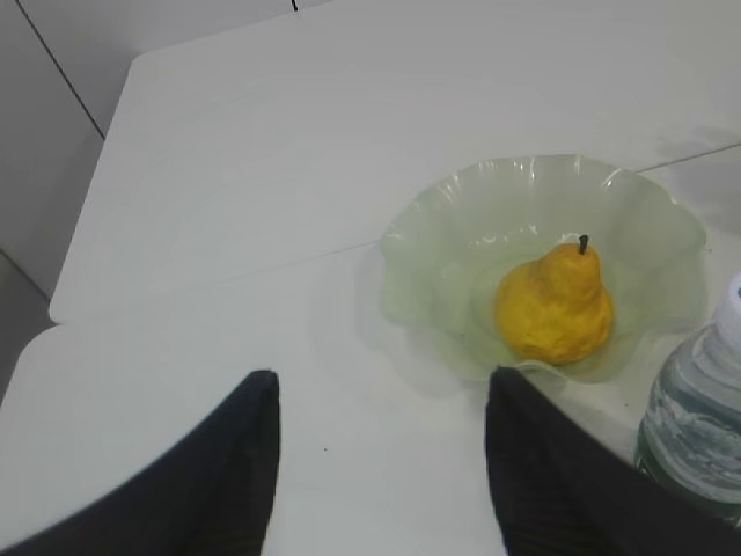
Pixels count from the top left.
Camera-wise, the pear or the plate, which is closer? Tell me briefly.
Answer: The pear.
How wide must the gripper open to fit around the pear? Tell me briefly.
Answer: About 7.1 centimetres across.
